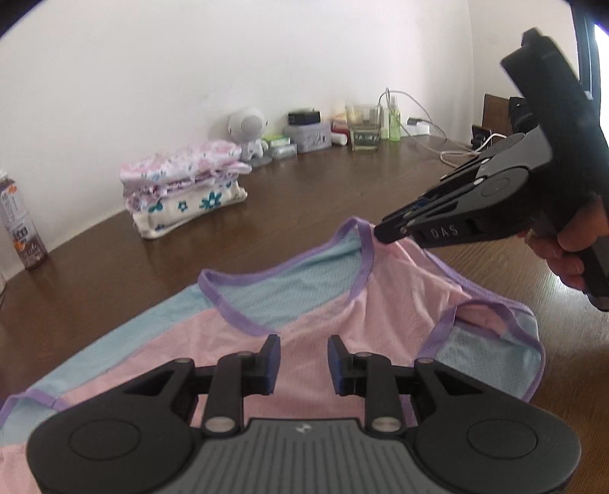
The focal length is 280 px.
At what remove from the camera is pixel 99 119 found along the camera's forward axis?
385 mm

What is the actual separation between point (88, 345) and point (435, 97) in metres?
1.30

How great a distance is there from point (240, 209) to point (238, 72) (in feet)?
1.26

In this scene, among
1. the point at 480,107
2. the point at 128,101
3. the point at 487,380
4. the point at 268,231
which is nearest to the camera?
the point at 487,380

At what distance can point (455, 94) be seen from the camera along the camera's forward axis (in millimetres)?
974

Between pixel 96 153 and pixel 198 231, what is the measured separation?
334 mm

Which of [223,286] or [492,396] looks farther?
[223,286]

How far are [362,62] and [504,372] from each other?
2.868 feet

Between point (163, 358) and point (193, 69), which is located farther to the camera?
point (193, 69)

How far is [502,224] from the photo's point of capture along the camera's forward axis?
0.10 m

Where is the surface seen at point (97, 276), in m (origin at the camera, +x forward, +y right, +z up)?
(0.305, -0.275, -0.002)

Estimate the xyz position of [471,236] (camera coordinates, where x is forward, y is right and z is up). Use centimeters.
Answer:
(12.5, 8.5, 1.9)

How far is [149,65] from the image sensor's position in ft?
1.27

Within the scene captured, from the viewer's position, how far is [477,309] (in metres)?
0.19

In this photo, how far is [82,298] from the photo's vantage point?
271 millimetres

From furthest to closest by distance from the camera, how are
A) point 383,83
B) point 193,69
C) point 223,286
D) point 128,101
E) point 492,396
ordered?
point 383,83 → point 193,69 → point 128,101 → point 223,286 → point 492,396

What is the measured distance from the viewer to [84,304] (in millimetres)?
260

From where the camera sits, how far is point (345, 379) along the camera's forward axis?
0.10m

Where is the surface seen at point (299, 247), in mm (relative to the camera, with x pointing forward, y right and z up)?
(298, -5, 29)

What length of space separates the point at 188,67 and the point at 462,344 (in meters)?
0.66

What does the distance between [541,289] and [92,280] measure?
52.1cm

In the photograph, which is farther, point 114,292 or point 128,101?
point 128,101

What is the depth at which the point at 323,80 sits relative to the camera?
2.078 ft
